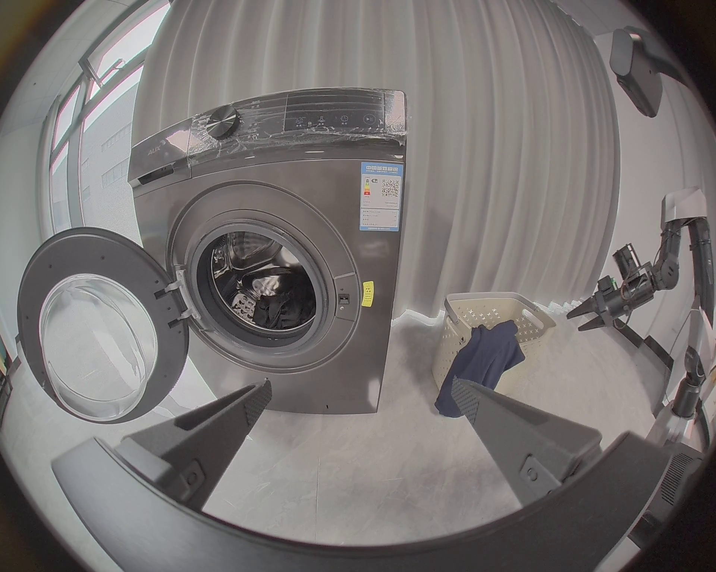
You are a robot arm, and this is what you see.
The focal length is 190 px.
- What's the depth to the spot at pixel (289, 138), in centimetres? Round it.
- 24 cm.
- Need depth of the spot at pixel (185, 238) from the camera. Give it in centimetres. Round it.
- 32 cm.
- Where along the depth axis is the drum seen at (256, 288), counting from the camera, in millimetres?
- 705 mm.
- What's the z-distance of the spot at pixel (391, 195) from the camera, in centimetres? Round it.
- 30 cm.
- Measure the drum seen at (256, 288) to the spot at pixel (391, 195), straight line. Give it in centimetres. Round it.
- 63 cm.
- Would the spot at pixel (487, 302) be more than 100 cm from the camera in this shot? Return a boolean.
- False
